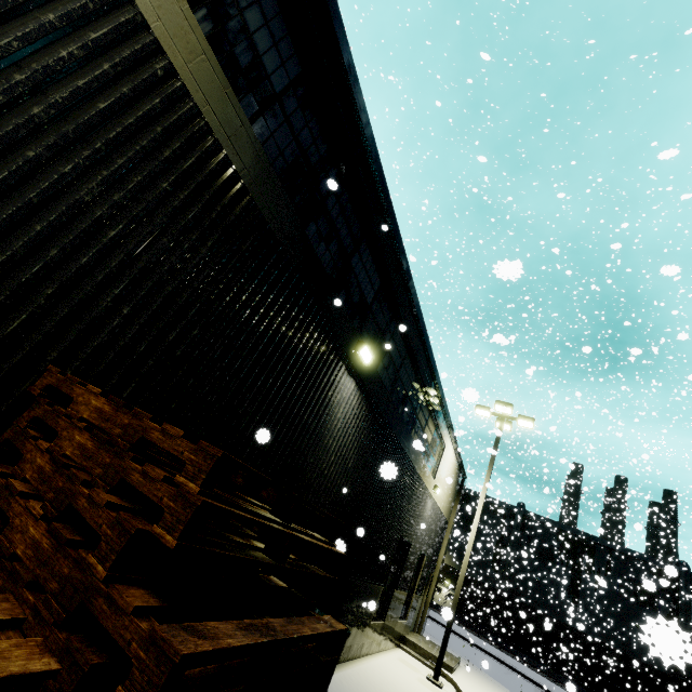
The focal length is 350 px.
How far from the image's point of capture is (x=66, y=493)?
185 cm

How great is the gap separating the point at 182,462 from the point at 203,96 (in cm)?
340

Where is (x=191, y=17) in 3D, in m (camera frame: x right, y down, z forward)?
(-1.39, -2.96, 3.12)

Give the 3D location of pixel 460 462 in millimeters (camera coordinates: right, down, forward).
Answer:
(5697, 5805, 17281)

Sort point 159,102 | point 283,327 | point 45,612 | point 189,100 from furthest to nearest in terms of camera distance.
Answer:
point 283,327 → point 189,100 → point 159,102 → point 45,612

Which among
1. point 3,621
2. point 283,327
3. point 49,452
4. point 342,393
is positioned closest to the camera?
point 3,621

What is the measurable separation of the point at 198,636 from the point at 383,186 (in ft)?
21.1

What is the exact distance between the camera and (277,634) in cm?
185

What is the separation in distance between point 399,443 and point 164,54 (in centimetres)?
905

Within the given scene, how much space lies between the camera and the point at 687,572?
3881 centimetres

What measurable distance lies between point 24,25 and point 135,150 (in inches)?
34.0

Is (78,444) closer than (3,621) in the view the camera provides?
No

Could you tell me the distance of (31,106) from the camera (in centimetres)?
235

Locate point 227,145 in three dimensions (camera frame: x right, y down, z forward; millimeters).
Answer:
(-1246, -2112, 3643)

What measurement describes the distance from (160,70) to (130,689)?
13.4 feet

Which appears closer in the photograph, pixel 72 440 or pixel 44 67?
pixel 72 440

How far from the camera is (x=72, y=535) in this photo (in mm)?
1723

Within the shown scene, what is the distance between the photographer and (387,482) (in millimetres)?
9414

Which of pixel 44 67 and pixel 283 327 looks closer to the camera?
pixel 44 67

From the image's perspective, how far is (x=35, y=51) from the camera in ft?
7.62

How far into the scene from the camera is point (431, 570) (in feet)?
54.3

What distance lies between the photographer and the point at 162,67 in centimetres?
299

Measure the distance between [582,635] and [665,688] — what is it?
7.50 meters
